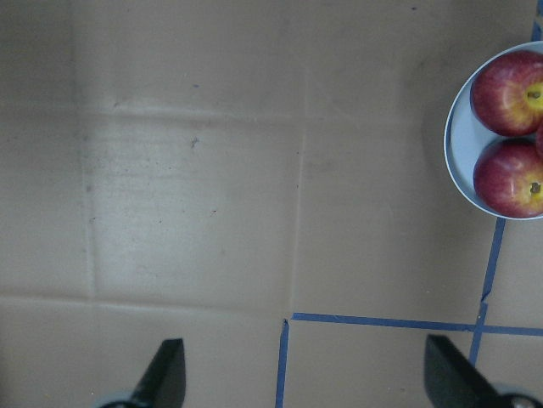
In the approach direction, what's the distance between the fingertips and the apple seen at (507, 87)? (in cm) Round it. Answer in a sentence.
Depth-wise, along the approach, the apple seen at (507, 87) lies in front of the fingers by 20 cm.
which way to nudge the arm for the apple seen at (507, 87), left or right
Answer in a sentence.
Measured against the claw, the apple seen at (507, 87) lies right.
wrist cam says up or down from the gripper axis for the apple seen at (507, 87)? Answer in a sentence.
In the camera picture, the jaws need to travel toward the apple seen at (507, 87) by going up.
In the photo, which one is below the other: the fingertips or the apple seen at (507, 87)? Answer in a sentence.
The fingertips appear below the apple seen at (507, 87) in the photo.
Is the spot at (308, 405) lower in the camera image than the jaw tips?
Yes.
